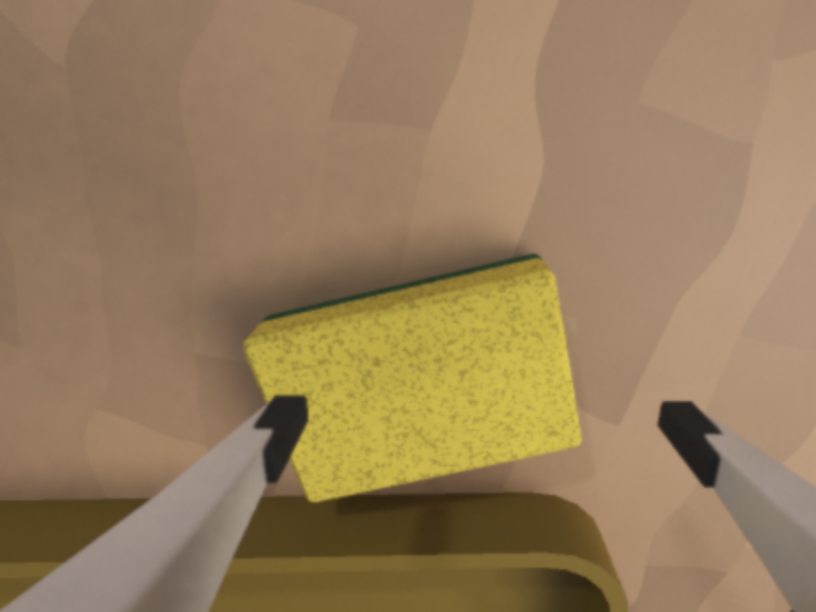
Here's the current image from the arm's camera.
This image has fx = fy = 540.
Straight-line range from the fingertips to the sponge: five centimetres.
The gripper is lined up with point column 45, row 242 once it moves fourteen centimetres left and three centimetres up.
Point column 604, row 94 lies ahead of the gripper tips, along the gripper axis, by seven centimetres.
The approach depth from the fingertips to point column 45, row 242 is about seven centimetres.
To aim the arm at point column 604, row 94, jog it four centimetres right and seven centimetres up.
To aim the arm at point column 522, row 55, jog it one centimetre right and eight centimetres up.
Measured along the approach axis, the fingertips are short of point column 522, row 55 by seven centimetres.
